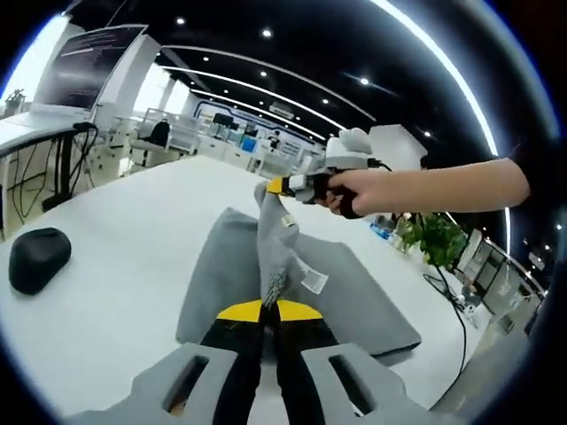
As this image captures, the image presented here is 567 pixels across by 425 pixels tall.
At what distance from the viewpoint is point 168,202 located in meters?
0.328

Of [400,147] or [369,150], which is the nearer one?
[369,150]

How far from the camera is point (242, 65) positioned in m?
3.532

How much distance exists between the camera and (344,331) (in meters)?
0.199

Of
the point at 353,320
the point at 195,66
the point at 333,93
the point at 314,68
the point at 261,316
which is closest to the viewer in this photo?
the point at 261,316

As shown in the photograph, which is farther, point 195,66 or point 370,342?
point 195,66

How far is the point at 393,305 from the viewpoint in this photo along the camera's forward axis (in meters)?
0.295

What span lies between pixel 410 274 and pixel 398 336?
47.5cm

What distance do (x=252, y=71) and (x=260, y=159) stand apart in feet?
9.772

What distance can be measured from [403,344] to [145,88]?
577.0 cm

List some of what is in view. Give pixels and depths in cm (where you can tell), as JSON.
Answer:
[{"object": "black computer mouse", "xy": [36, 258]}, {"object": "grey towel", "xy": [354, 292], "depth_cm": 30.1}, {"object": "small white label", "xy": [312, 282]}, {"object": "green plant", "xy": [438, 242]}, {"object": "white table", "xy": [115, 266]}]

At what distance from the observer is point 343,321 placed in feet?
0.714

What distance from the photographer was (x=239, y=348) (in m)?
0.062

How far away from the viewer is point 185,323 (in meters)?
0.133

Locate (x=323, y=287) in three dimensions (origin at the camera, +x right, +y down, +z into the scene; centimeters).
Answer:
(7.7, 11.8, 28.3)

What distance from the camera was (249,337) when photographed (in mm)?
70

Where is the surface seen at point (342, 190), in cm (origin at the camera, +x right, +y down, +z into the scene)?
(10.0, -3.7, 27.0)

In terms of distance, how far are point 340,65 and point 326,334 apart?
12.232 feet
